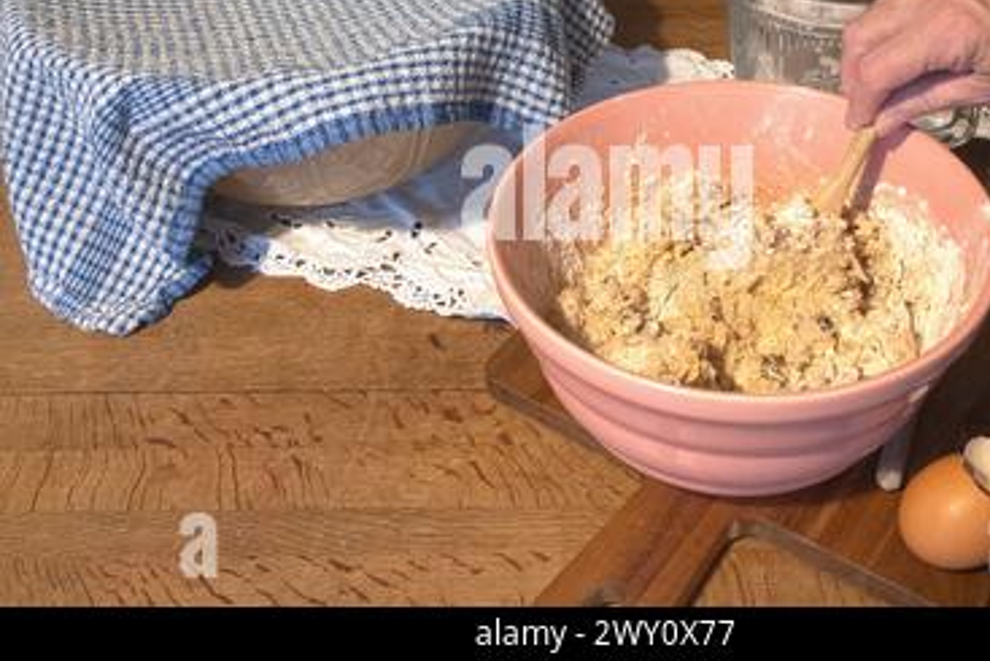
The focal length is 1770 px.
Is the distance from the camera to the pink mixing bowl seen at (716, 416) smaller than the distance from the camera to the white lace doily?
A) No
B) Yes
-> B)
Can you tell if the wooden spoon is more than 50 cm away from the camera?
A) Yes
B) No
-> A)
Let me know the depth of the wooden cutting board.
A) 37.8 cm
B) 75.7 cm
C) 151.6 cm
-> B)
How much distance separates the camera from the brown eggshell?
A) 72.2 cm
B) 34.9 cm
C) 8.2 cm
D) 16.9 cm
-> A)
